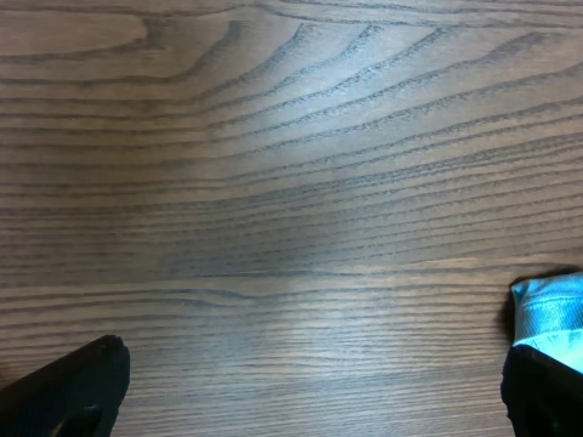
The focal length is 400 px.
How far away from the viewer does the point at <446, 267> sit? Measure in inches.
The depth is 8.6 in.
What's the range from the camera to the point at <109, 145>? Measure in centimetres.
18.4 cm from the camera.
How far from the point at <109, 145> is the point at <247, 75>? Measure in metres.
roughly 0.070 m
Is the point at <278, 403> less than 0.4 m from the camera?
Yep.
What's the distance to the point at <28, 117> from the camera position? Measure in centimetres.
It's roughly 17.8 cm from the lens.
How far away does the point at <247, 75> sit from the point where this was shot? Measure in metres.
Somewhere near 0.180 m.
